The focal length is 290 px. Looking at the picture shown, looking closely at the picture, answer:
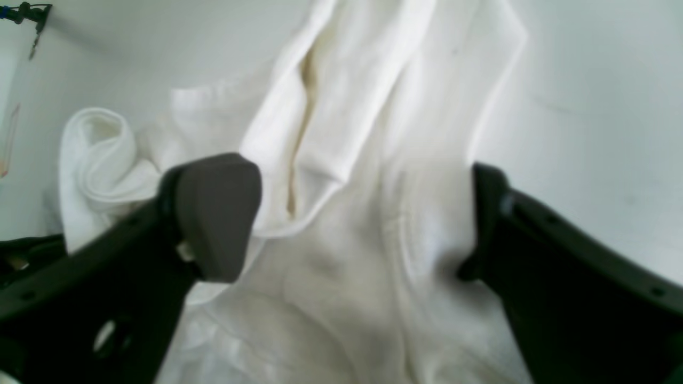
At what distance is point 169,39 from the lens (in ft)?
0.849

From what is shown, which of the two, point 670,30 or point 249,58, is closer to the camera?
point 670,30

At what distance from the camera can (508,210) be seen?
0.224 ft

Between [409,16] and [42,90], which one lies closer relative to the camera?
[409,16]

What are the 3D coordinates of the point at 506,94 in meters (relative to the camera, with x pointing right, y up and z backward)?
(0.067, 0.040, -0.118)

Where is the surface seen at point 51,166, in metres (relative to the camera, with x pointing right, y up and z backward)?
(-0.380, 0.034, -0.377)

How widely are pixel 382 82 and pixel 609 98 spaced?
0.260 feet

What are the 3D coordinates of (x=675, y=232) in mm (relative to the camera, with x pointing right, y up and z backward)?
(104, -13, -89)

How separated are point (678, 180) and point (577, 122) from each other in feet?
0.109

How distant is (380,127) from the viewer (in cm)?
10.7

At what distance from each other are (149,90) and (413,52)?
260 mm

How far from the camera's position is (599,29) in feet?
0.340

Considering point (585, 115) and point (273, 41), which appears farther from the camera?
point (273, 41)

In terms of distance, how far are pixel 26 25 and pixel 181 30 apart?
1.899ft

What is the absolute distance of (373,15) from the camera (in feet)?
0.355

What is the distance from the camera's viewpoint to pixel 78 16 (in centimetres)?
39.7

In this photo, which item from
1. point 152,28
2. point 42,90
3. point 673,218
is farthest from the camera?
point 42,90

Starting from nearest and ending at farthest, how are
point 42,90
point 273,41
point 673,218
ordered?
point 673,218, point 273,41, point 42,90

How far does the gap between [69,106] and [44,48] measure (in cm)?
20.0

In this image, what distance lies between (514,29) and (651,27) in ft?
0.138

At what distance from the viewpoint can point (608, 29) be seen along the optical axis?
10.2cm

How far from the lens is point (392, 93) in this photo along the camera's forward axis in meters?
0.107

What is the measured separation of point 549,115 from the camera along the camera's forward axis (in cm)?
11.0
